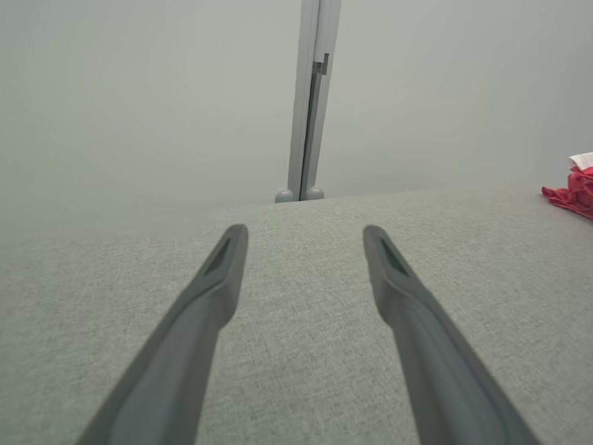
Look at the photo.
> Farther one, the spot at [517, 288] or the vertical grey post at pixel [308, 99]? Answer in JSON.
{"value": "vertical grey post at pixel [308, 99]"}
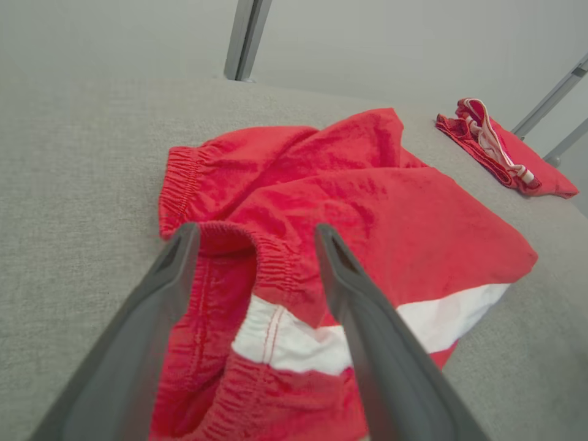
> Farther one, the spot at [165, 234] or the spot at [415, 140]? Answer in JSON.
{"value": "spot at [415, 140]"}
